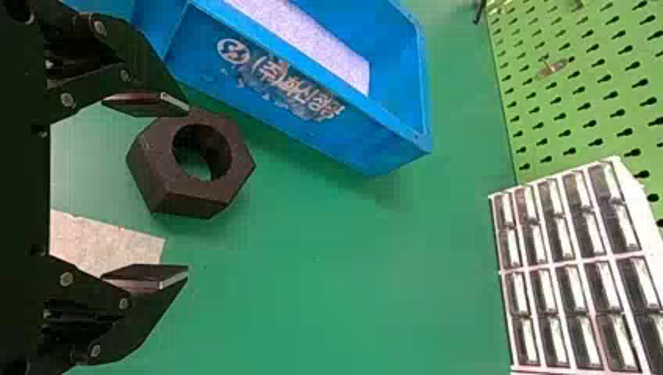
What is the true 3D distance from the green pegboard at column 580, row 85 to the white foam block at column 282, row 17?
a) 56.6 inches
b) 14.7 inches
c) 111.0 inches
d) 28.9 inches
d)
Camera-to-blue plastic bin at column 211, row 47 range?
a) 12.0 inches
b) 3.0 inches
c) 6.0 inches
a)
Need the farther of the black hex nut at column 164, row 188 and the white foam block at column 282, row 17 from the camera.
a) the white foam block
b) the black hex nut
a)
